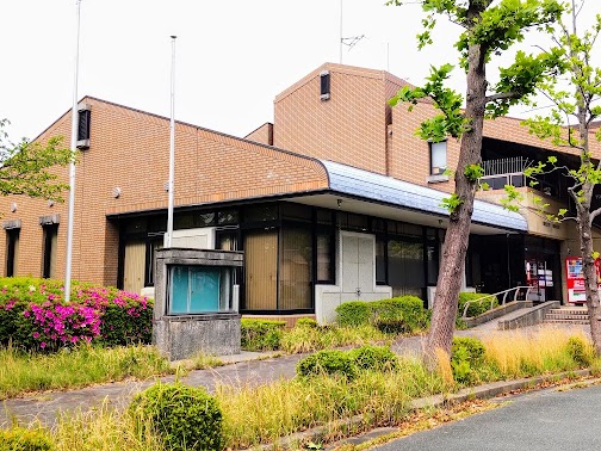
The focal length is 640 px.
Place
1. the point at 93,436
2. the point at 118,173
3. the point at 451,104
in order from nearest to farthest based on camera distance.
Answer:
the point at 93,436, the point at 451,104, the point at 118,173

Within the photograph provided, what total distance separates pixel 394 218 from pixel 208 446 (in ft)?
54.3

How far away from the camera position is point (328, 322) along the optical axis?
17.9 metres

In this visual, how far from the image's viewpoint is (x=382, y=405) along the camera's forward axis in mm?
7064

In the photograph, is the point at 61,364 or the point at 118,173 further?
the point at 118,173

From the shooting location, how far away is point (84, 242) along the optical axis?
23.1 metres

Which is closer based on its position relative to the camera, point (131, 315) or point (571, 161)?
point (131, 315)

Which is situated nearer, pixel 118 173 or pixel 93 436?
pixel 93 436

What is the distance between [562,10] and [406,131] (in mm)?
18128

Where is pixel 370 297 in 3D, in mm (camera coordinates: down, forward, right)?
(2256, 19882, 2192)

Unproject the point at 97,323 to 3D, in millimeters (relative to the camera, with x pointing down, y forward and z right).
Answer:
(1991, 13258, -4105)

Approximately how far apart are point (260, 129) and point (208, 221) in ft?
43.4

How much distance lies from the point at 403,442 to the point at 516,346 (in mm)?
4954

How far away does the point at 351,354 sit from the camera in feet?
26.9

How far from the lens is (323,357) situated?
25.9 feet

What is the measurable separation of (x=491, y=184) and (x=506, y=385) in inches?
733

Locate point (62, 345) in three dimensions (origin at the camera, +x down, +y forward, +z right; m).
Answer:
(2.31, 12.66, -4.57)

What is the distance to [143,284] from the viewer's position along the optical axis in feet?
70.3

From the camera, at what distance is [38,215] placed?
26.1 m

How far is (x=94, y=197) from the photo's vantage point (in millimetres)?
23208

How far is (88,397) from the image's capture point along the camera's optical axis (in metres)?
8.75

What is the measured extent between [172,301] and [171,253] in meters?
0.91

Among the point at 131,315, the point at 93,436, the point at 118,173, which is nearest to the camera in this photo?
the point at 93,436
